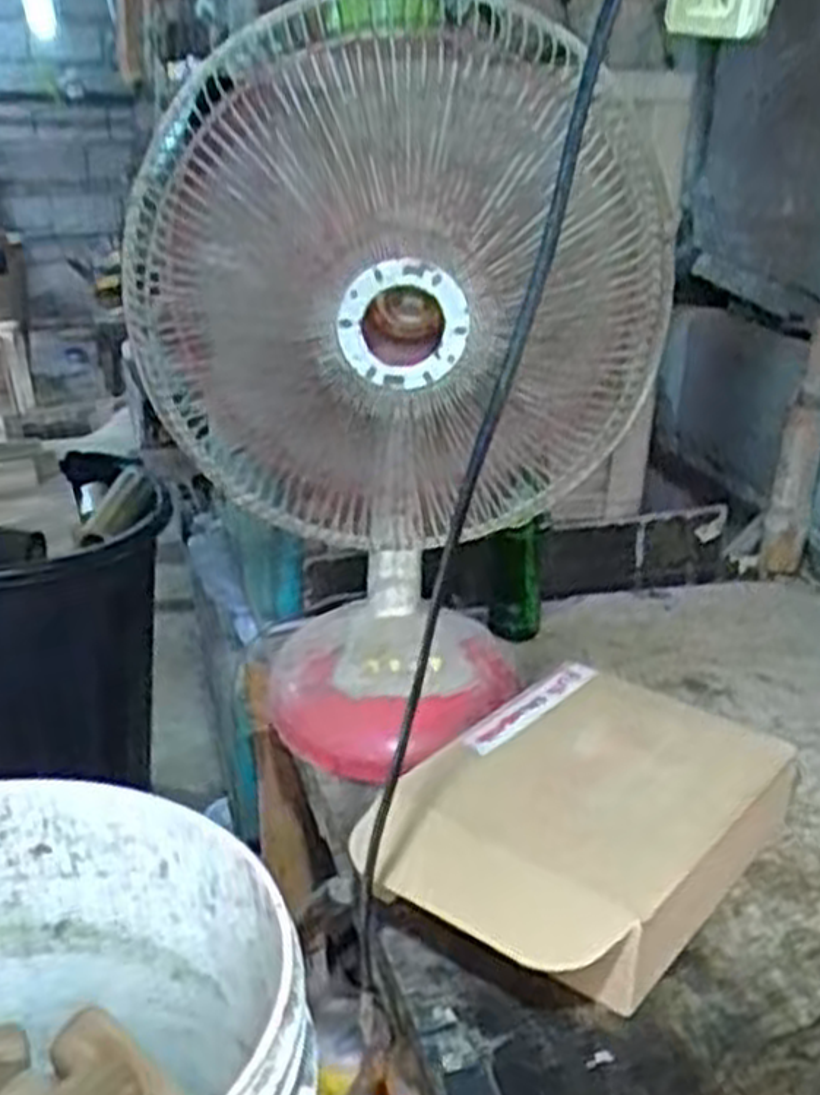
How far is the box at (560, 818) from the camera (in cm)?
82.8
